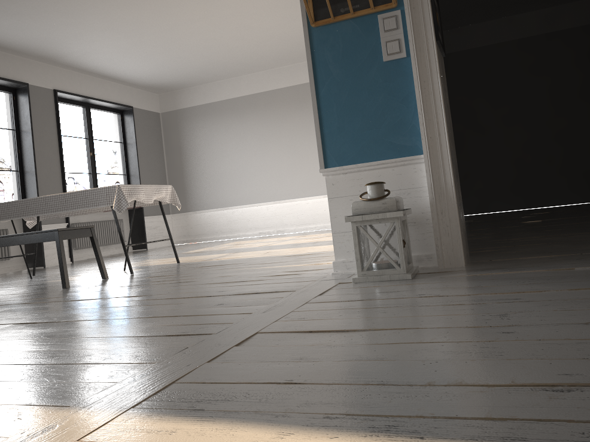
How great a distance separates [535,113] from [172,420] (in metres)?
8.20

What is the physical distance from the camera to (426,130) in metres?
2.71

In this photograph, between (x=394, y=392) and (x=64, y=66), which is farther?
(x=64, y=66)

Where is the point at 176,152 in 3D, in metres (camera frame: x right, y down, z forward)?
(-2.32, -1.34, 10.31)

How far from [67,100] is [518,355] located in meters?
8.60

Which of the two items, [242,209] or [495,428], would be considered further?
[242,209]

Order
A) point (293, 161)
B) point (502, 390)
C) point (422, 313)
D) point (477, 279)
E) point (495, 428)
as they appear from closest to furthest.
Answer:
point (495, 428)
point (502, 390)
point (422, 313)
point (477, 279)
point (293, 161)

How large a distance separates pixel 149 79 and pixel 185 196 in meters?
2.33

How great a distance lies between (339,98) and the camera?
292 centimetres

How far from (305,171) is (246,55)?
225 centimetres

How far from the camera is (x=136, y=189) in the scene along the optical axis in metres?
4.75

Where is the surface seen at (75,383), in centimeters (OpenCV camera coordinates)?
(-57, 42, 142)

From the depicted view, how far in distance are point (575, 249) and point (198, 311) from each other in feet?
6.60

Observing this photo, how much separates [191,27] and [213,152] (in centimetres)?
332

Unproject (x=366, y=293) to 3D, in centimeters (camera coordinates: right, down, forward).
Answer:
(30, 30, 224)

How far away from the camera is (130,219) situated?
31.8 feet

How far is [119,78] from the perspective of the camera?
8961 millimetres

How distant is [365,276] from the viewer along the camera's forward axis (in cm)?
258

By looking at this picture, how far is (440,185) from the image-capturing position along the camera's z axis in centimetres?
272

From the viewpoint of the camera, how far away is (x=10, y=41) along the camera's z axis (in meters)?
6.75

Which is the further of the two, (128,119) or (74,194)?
(128,119)

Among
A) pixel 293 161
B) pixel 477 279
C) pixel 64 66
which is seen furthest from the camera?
pixel 293 161

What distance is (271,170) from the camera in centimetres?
961
